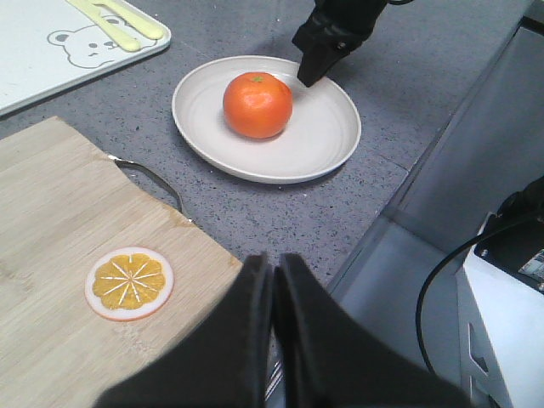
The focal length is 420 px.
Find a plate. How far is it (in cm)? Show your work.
Location: (320, 138)
Edges: (173, 109), (360, 130)
Size in pixels = √((360 − 173)² + (130 − 109)²) = 188 px
Physical size ≈ 19.4 cm
Distance = focal length × physical size / size in pixels = 420 × 19.4 / 188 = 43.3 cm
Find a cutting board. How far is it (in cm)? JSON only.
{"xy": [72, 208], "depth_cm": 33.0}
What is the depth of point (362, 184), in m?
0.420
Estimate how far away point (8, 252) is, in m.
0.298
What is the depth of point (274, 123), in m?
0.404
